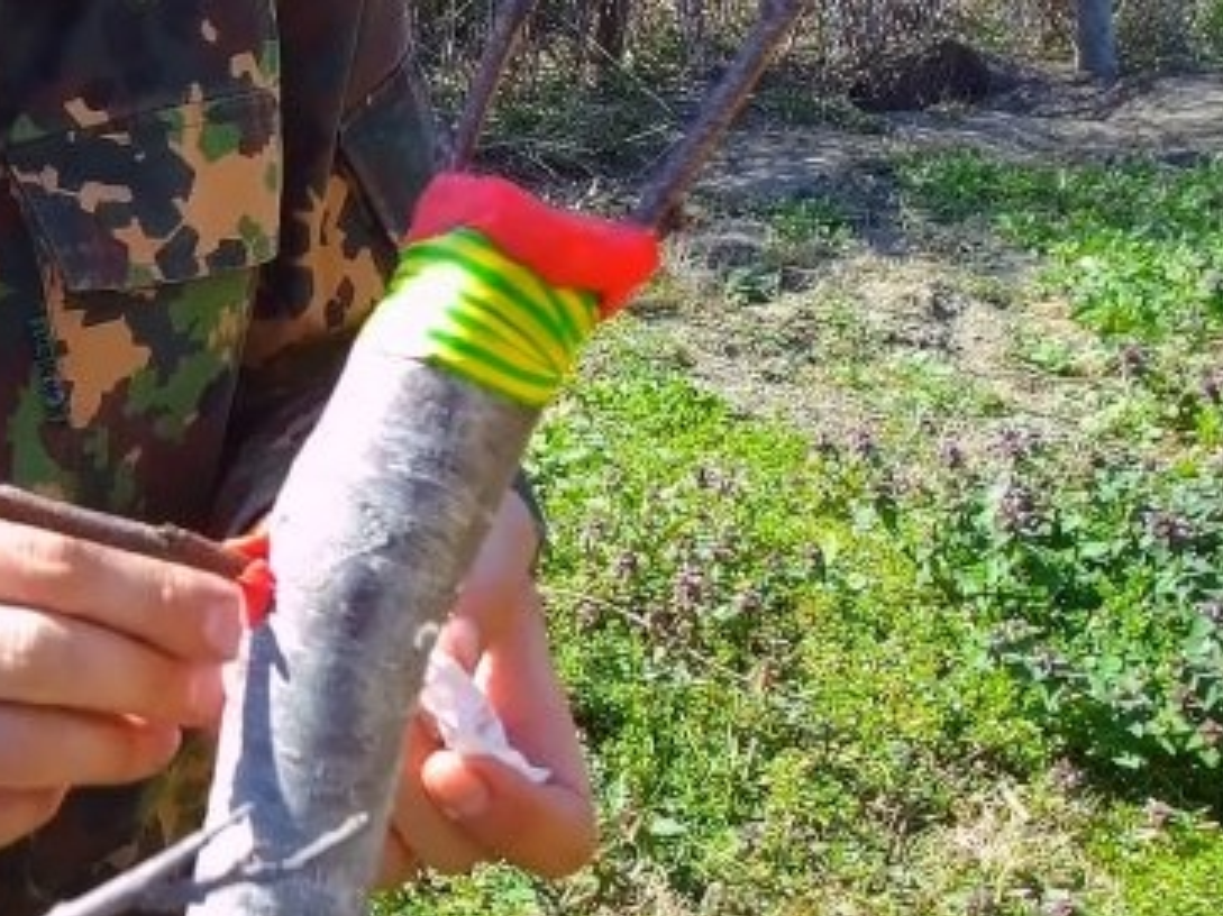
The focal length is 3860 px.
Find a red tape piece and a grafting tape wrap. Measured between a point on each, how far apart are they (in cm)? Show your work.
Red tape piece: at (540, 237), depth ~ 90.4 cm
Grafting tape wrap: at (507, 287), depth ~ 90.2 cm
Difference in the image plane ~ 1.4 cm
Depth difference = 90.4 - 90.2 = 0.2 cm
Distance = sqrt(difference in the image plane**2 + depth difference**2) = sqrt(1.4**2 + 0.2**2) = 1.4 cm
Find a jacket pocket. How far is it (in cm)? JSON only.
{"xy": [146, 294], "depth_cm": 135.8}
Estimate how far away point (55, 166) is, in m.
1.34
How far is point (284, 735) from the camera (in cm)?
91.1
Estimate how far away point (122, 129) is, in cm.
135.1
